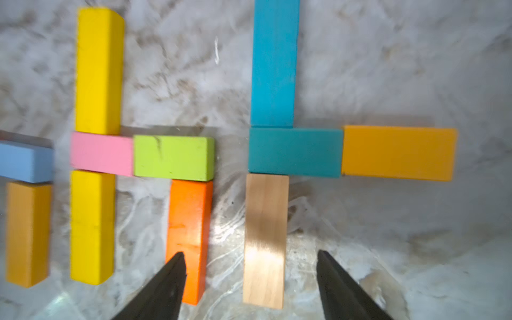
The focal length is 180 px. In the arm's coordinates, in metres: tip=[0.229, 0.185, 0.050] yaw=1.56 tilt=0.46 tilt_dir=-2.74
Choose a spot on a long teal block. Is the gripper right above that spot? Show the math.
Long teal block: at (274, 63)
Spot straight below the gripper: (262, 234)
Error right in the image ≈ 0.008 m
Error up in the image ≈ 0.107 m
Image right, in the arm's axes = (cos(yaw), sin(yaw)) = (cos(1.56), sin(1.56)) = (0.011, 1.000)
Image up, in the arm's axes = (-sin(yaw), cos(yaw)) = (-1.000, 0.011)
Move = error right × image right + error up × image up = 0.008 × (0.011, 1.000) + 0.107 × (-1.000, 0.011) = (-0.107, 0.009) m
New position = tip + move = (0.229, 0.185) + (-0.107, 0.009) = (0.122, 0.194) m
Length of the move = √((-0.107)² + 0.009²) = 0.107 m
Lined up (within 0.02 m)? 0.107 ≥ 0.02, so no
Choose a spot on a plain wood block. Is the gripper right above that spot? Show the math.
Plain wood block: at (264, 221)
Spot straight below the gripper: (262, 234)
Error right in the image ≈ 0.002 m
Error up in the image ≈ 0.008 m
Image right, in the arm's axes = (cos(yaw), sin(yaw)) = (cos(1.56), sin(1.56)) = (0.011, 1.000)
Image up, in the arm's axes = (-sin(yaw), cos(yaw)) = (-1.000, 0.011)
Move = error right × image right + error up × image up = 0.002 × (0.011, 1.000) + 0.008 × (-1.000, 0.011) = (-0.008, 0.002) m
New position = tip + move = (0.229, 0.185) + (-0.008, 0.002) = (0.221, 0.187) m
Length of the move = √((-0.008)² + 0.002²) = 0.008 m
Lined up (within 0.02 m)? 0.008 < 0.02, so yes
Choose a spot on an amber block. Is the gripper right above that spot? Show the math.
Amber block: at (399, 154)
Spot straight below the gripper: (262, 234)
Error right in the image ≈ 0.082 m
Error up in the image ≈ 0.053 m
Image right, in the arm's axes = (cos(yaw), sin(yaw)) = (cos(1.56), sin(1.56)) = (0.011, 1.000)
Image up, in the arm's axes = (-sin(yaw), cos(yaw)) = (-1.000, 0.011)
Move = error right × image right + error up × image up = 0.082 × (0.011, 1.000) + 0.053 × (-1.000, 0.011) = (-0.052, 0.083) m
New position = tip + move = (0.229, 0.185) + (-0.052, 0.083) = (0.177, 0.268) m
Length of the move = √((-0.052)² + 0.083²) = 0.098 m
Lined up (within 0.02 m)? 0.098 ≥ 0.02, so no
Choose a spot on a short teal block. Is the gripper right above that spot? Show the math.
Short teal block: at (294, 152)
Spot straight below the gripper: (262, 234)
Error right in the image ≈ 0.020 m
Error up in the image ≈ 0.053 m
Image right, in the arm's axes = (cos(yaw), sin(yaw)) = (cos(1.56), sin(1.56)) = (0.011, 1.000)
Image up, in the arm's axes = (-sin(yaw), cos(yaw)) = (-1.000, 0.011)
Move = error right × image right + error up × image up = 0.020 × (0.011, 1.000) + 0.053 × (-1.000, 0.011) = (-0.053, 0.021) m
New position = tip + move = (0.229, 0.185) + (-0.053, 0.021) = (0.176, 0.206) m
Length of the move = √((-0.053)² + 0.021²) = 0.057 m
Lined up (within 0.02 m)? 0.057 ≥ 0.02, so no
